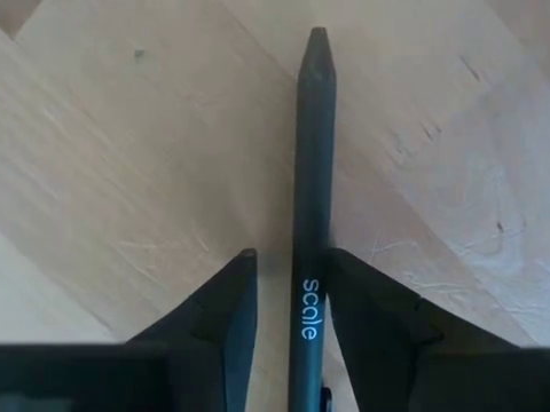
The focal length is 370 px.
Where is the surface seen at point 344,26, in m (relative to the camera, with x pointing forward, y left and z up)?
(0.086, -0.016, 0.042)

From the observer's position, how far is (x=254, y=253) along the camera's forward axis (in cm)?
9.8

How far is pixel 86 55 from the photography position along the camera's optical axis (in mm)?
89

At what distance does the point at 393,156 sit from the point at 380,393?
0.054 metres

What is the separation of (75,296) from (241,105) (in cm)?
7.2

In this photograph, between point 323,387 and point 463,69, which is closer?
point 463,69

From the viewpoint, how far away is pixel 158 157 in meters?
0.094

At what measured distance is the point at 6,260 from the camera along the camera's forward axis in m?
0.101

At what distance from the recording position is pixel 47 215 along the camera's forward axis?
0.098m

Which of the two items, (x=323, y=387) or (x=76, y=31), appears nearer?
(x=76, y=31)

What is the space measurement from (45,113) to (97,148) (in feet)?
0.052

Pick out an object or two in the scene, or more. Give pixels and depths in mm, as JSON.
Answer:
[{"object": "wooden worktop", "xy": [69, 172], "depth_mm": 96}]

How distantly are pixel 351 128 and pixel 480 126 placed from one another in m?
0.031

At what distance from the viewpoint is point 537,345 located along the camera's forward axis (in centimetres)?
10.3

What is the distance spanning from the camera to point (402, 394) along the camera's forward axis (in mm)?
65

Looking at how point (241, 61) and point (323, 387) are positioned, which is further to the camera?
point (323, 387)

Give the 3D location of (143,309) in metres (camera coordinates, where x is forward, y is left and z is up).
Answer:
(0.104, 0.038, -0.030)

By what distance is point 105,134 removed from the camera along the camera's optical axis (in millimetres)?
93
